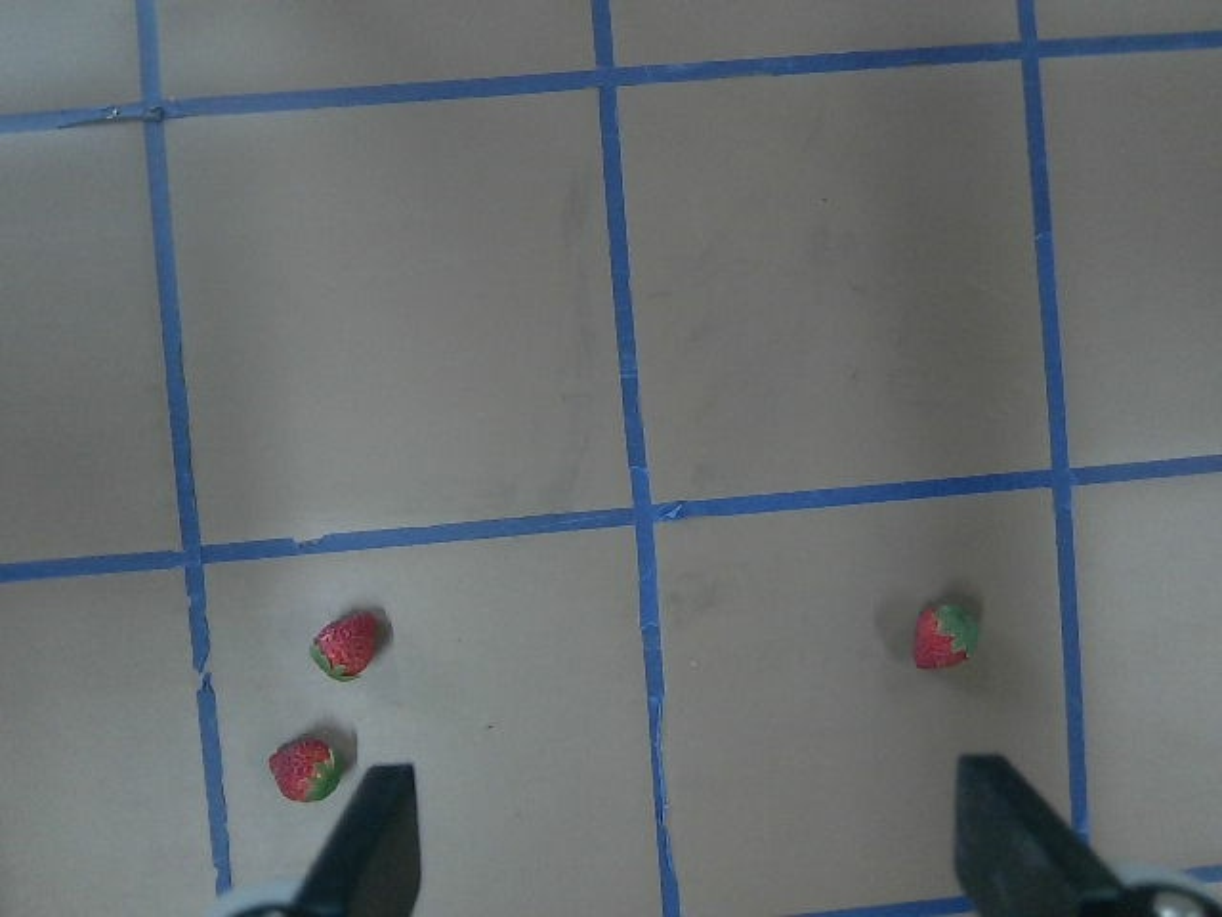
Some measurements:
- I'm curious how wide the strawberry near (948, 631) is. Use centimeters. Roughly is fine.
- 3 cm
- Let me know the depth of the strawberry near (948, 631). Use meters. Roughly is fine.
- 0.47 m
